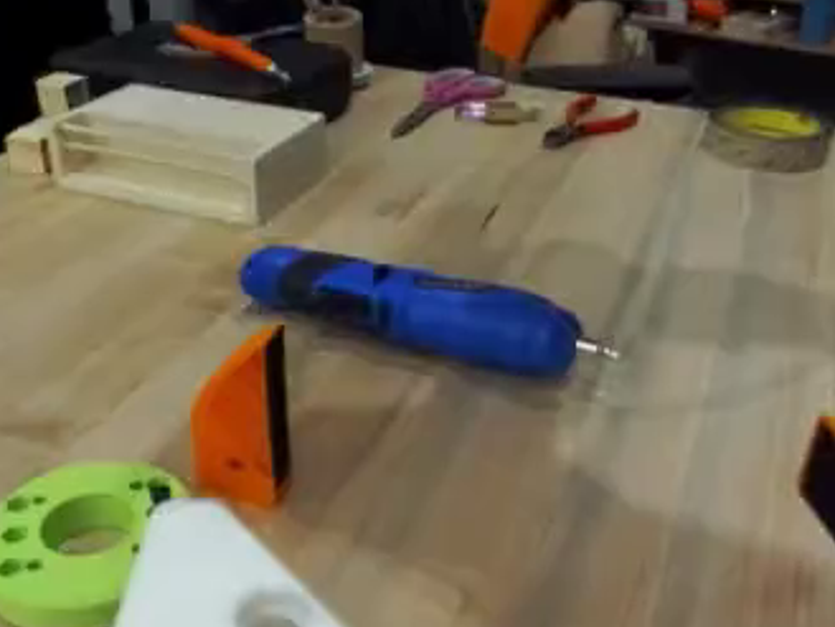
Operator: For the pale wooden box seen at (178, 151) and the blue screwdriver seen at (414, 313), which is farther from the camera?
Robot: The pale wooden box is the more distant one.
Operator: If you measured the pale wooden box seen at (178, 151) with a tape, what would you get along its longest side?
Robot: Around 21.2 centimetres, longest side.
